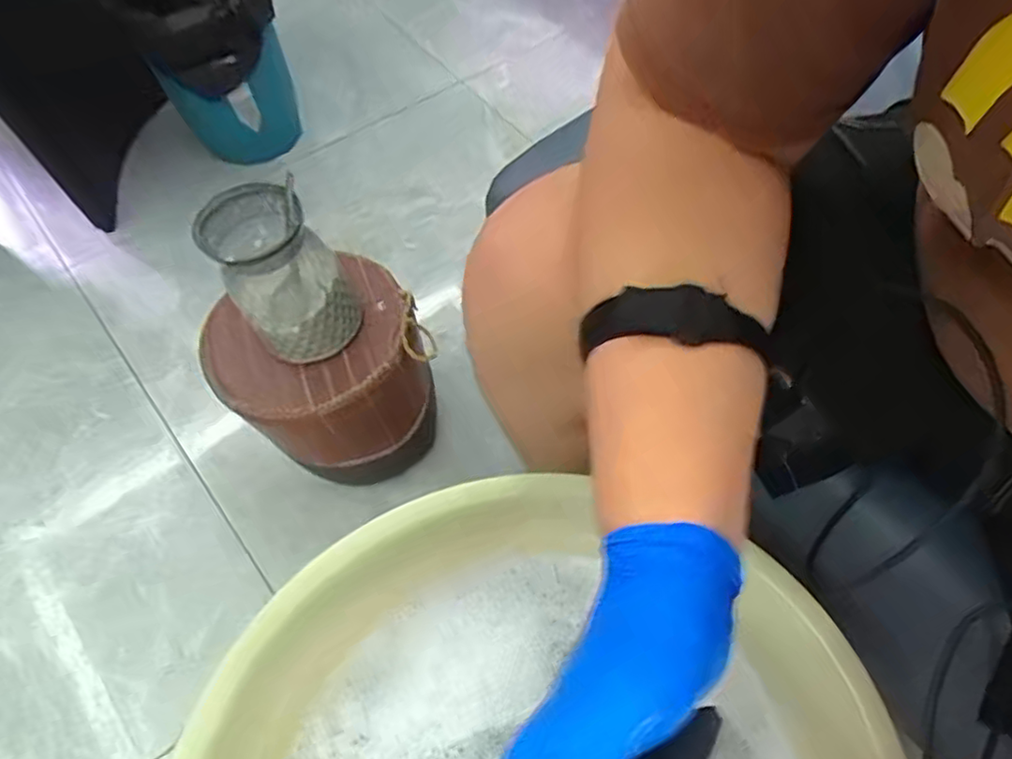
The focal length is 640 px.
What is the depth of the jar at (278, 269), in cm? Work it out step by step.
Edges: (229, 188), (328, 359)
Actual size ~ 23.2 cm
Apparent size = sqrt((328 - 229)**2 + (359 - 188)**2) = 198 px
Depth = focal length * actual size / apparent size = 640 * 23.2 / 198 = 75.0 cm
